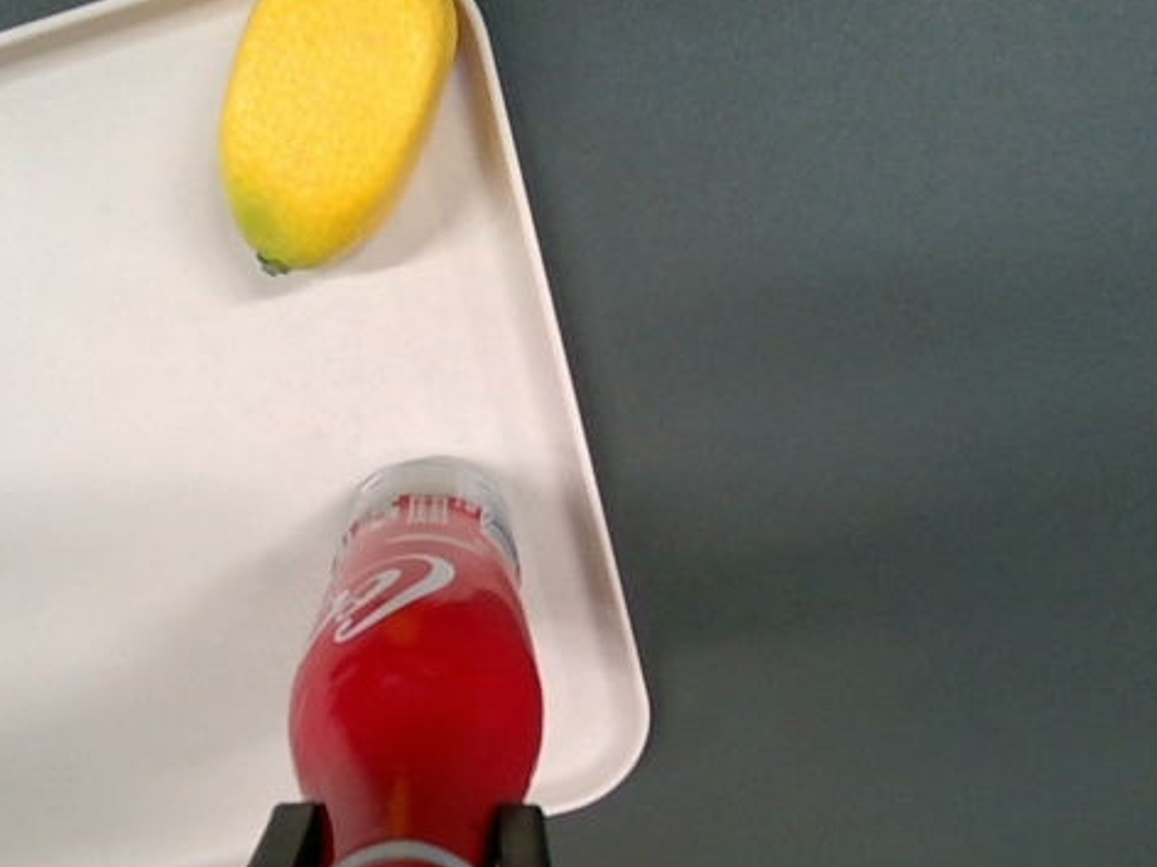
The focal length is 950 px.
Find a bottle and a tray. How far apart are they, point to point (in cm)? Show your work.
Bottle: at (413, 704), depth ~ 15.8 cm
Tray: at (28, 434), depth ~ 28.7 cm
Offset across the image ~ 13.7 cm
Depth offset = 28.7 - 15.8 = 12.9 cm
Distance = sqrt(offset across the image**2 + depth offset**2) = sqrt(13.7**2 + 12.9**2) = 18.8 cm
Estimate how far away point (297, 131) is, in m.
0.222
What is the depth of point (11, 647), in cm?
30.8
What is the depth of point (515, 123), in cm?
26.6
